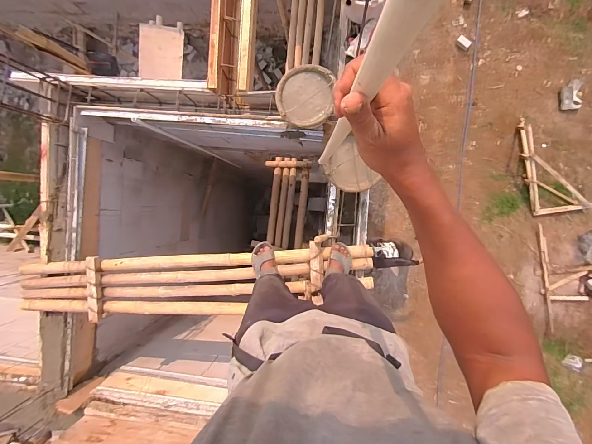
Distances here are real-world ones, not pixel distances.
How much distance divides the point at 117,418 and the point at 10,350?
3.587 feet

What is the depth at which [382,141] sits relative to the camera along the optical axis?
280 millimetres

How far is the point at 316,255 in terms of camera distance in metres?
1.376

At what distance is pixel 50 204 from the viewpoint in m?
1.559

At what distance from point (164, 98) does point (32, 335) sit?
6.104 ft

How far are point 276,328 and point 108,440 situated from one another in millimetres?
1372

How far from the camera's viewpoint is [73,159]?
1566 millimetres

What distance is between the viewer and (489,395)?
0.930 feet

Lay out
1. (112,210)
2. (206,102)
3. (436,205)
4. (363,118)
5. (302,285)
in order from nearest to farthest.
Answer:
1. (363,118)
2. (436,205)
3. (302,285)
4. (206,102)
5. (112,210)

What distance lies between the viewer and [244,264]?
4.769 feet

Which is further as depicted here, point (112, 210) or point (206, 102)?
point (112, 210)

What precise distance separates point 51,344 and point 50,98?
1201mm

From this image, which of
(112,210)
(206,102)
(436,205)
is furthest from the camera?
(112,210)

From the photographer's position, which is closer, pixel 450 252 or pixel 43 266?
pixel 450 252

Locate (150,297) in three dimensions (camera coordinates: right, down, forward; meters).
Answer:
(-0.688, 0.357, 1.481)

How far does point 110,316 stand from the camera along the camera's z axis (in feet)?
6.196

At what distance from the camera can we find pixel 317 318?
58.5 centimetres

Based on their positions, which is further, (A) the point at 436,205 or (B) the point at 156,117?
(B) the point at 156,117

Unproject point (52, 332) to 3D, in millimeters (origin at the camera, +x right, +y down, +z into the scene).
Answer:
(-1212, 550, 1562)

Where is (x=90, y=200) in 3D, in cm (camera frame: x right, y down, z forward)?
(-109.5, -11.2, 167.0)

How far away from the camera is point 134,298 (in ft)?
4.876

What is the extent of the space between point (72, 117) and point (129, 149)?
1.422ft

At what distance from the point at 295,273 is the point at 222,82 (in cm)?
95.5
